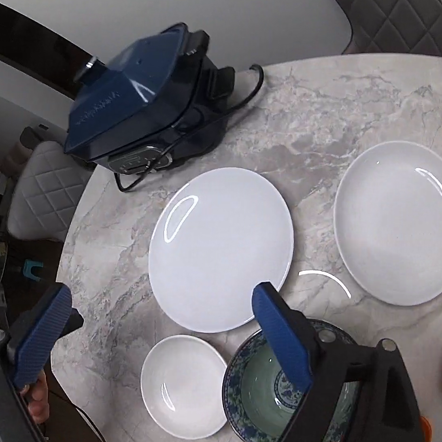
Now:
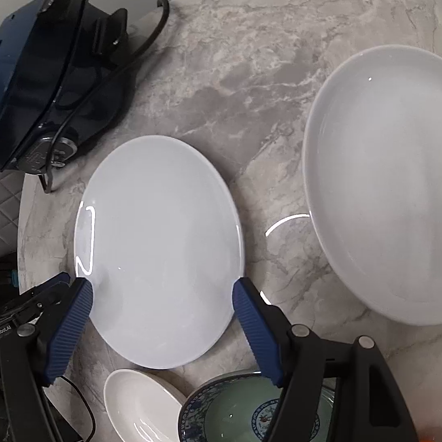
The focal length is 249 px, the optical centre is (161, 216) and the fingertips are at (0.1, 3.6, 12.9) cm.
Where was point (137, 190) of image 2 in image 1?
[219, 203]
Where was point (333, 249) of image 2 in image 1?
[346, 258]
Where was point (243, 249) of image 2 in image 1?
[292, 251]
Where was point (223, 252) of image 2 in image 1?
[277, 252]
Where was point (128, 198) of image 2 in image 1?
[211, 208]
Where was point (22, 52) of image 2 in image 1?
[167, 79]
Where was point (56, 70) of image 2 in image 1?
[182, 101]
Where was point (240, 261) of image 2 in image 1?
[287, 258]
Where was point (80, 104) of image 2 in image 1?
[191, 131]
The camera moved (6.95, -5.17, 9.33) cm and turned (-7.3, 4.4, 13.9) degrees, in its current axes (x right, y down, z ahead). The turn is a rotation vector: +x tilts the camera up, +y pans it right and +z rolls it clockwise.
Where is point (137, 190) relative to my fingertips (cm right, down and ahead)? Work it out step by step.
Same point in image 1: (219, 203)
Lens distortion: small
Corrected for the turn = (219, 203) rotated by (7.3, -4.4, -13.9) degrees = (192, 160)
Parallax in x = 192 - 137 = 55 px
Pixels from centre = 192 - 161 = 31 px
Depth = (focal length × move right - pixels from centre × move ahead) / parallax = (249 × 6.95 - 31 × 9.33) / 55 = (1730.55 - 289.23) / 55 = 1441.32 / 55 = 26.2 cm
Right of the camera = (x - centre x) × depth / focal length = (137 - 161) × 26.2 / 249 = -2.5 cm
Down from the camera = (y - centre y) × depth / focal length = (190 - 216) × 26.2 / 249 = -2.7 cm
From the fingertips = (right, down, depth) - fingertips = (-2.5, -2.7, 26.2) - (0.1, 3.6, 12.9) = (-2.6, -6.3, 13.3) cm
Would closing now pinch that exact spot? no
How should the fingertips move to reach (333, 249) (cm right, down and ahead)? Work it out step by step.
Same point in image 1: (346, 258)
Lens distortion: too large to triangulate
Depth ≈ 12.9 cm
Right of the camera ≈ 10.9 cm
Down from the camera ≈ 2.0 cm
From the fingertips = (right, down, depth) - fingertips = (10.9, 2.0, 12.9) - (0.1, 3.6, 12.9) = (10.8, -1.6, 0.0) cm
Would closing now pinch that exact spot? no
